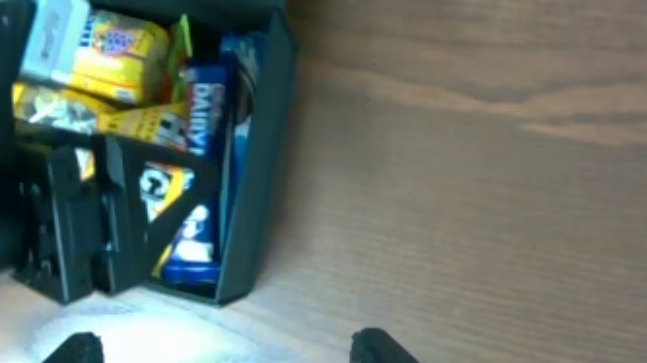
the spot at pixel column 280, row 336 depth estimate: 17in
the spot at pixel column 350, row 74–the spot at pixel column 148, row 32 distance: 6in
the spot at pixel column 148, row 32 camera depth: 16in
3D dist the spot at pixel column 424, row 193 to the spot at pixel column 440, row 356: 4in
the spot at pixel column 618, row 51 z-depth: 17in
